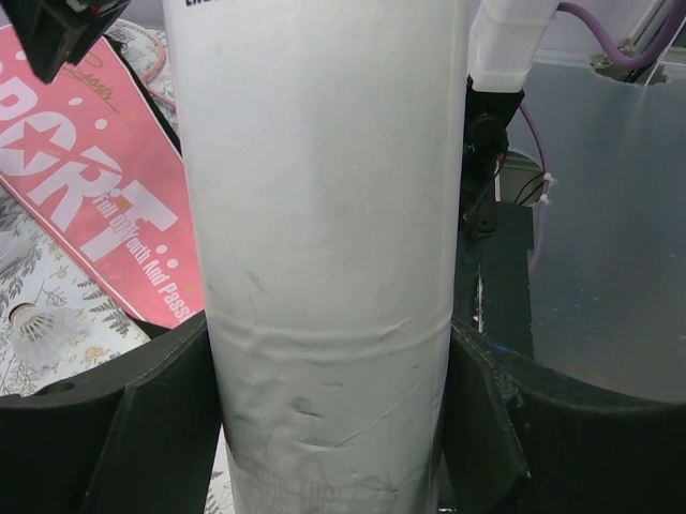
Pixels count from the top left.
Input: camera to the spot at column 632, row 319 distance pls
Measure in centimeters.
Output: The range from the camera to the spot at column 632, row 319 is 44.9 centimeters.
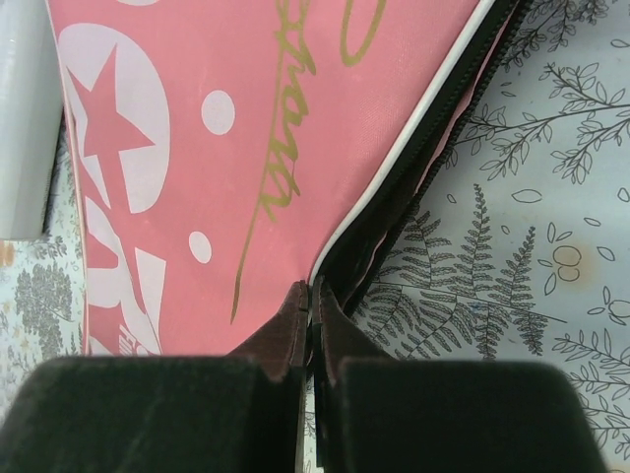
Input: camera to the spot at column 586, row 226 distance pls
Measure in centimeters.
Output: The range from the camera to the spot at column 586, row 226 is 14.1 centimeters.
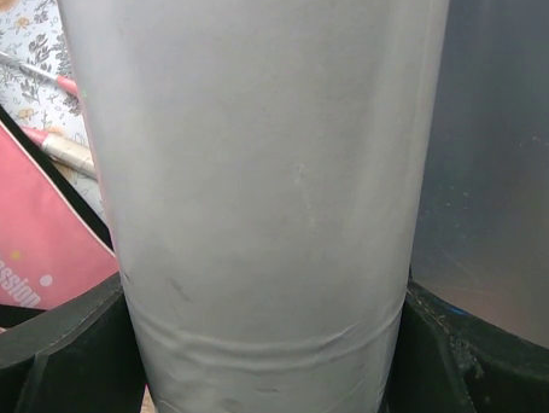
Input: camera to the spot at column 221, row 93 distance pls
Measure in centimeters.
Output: The range from the camera to the spot at column 221, row 93 is 6.6 centimeters.
